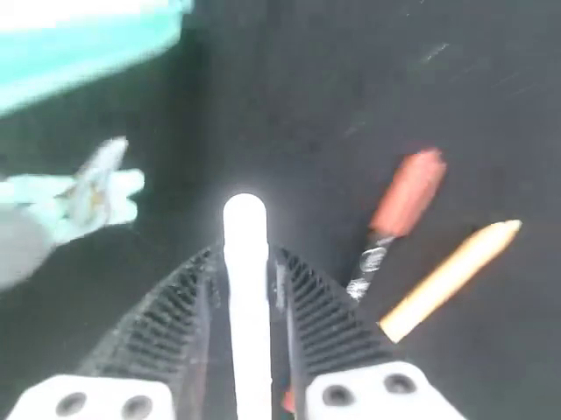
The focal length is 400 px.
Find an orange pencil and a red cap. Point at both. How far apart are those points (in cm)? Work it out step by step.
Orange pencil: at (451, 278), depth ≈ 20.5 cm
Red cap: at (399, 211), depth ≈ 19.4 cm
Offset in the image plane ≈ 4.6 cm
Depth offset = 20.5 − 19.4 = 1.1 cm
Total distance = √(offset in the image plane² + depth offset²) = √(4.6² + 1.1²) = 4.7 cm
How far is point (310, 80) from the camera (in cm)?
19.2
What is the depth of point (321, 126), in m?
0.20
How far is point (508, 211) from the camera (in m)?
0.21
